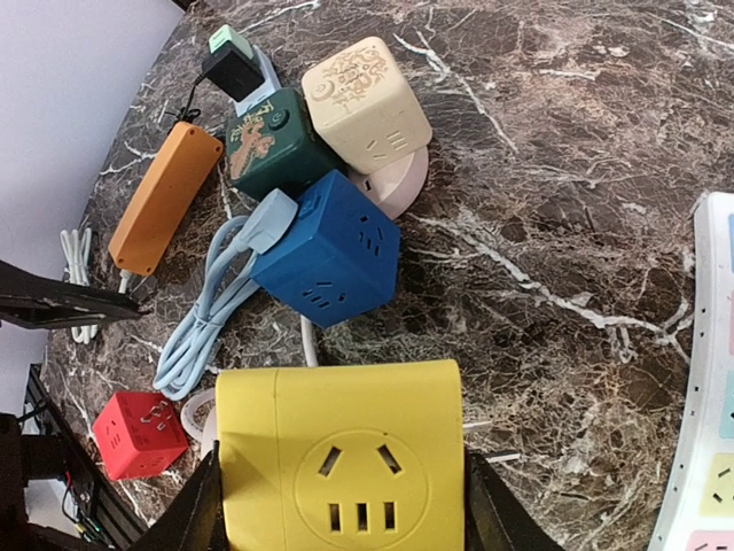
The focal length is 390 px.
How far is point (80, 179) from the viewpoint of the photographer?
0.513m

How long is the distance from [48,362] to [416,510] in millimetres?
646

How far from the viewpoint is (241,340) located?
0.996ft

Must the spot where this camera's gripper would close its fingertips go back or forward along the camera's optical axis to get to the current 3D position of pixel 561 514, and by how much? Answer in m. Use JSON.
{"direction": "back", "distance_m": 0.034}

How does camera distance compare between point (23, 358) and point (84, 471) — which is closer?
point (84, 471)

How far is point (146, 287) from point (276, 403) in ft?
1.180

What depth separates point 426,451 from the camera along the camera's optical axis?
8.2cm

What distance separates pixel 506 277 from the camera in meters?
0.226

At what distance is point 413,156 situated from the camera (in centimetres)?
24.2

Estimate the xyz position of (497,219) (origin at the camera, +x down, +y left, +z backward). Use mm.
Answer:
(-36, -89, -236)

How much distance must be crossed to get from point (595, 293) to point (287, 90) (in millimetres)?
222

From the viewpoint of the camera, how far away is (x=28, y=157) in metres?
0.435

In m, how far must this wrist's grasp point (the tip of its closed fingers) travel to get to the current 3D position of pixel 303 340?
0.188

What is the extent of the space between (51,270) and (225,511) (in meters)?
0.626

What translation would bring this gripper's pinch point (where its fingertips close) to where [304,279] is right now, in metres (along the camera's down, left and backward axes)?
(-0.050, 0.028, -0.114)

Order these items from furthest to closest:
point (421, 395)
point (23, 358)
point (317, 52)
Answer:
point (23, 358)
point (317, 52)
point (421, 395)

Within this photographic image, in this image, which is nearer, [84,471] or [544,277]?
[544,277]

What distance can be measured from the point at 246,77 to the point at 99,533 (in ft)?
1.790

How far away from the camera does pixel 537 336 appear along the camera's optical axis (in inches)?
8.25

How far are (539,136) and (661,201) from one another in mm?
92

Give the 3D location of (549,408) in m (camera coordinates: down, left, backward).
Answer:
(0.075, -0.110, -0.197)

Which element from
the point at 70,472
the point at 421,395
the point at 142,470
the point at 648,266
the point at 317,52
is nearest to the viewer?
the point at 421,395

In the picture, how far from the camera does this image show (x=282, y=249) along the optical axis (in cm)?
20.3

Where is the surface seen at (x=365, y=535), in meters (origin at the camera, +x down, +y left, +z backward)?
(0.061, -0.002, -0.079)

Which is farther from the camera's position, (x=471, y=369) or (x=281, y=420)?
(x=471, y=369)

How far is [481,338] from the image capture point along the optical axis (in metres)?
0.224

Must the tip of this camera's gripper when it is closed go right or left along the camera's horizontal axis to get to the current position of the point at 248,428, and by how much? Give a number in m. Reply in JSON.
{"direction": "left", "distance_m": 0.026}
